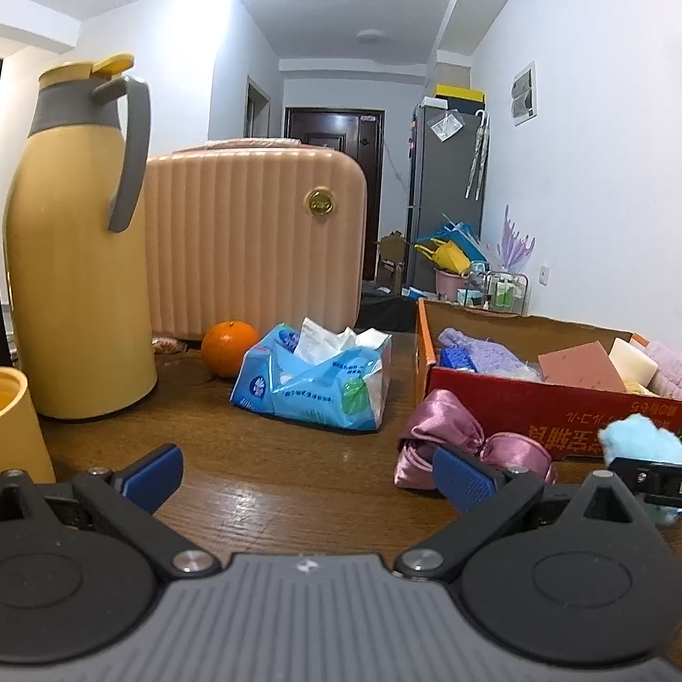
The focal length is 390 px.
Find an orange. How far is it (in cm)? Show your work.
Location: (225, 344)
Opposite edges: (210, 371), (242, 321)
Apparent size = √((242 − 210)² + (371 − 321)²) = 59 px
True size ≈ 6.1 cm
Depth = focal length × true size / apparent size = 390 × 6.1 / 59 = 40.3 cm
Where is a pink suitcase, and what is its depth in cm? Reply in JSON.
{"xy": [254, 228], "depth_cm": 41.3}
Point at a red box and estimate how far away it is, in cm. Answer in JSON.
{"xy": [563, 417], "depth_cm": 25.8}
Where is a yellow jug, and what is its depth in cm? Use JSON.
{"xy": [73, 209], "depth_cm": 24.7}
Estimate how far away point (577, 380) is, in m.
0.287
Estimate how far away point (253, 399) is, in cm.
33.8
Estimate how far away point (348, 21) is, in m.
2.643
